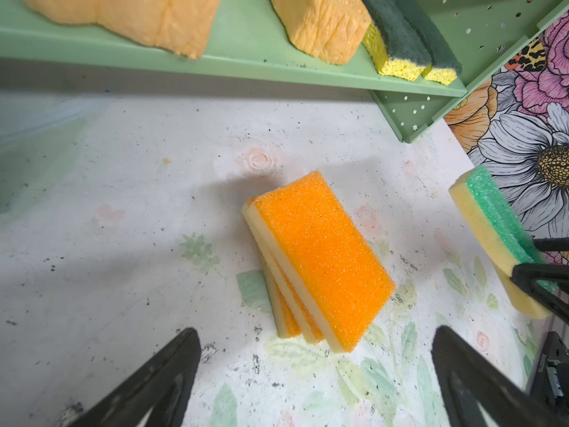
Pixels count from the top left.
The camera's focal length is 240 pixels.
Distance from the claw tips to the orange-topped sponge at [344, 286] is estimated at 8.3 centimetres.
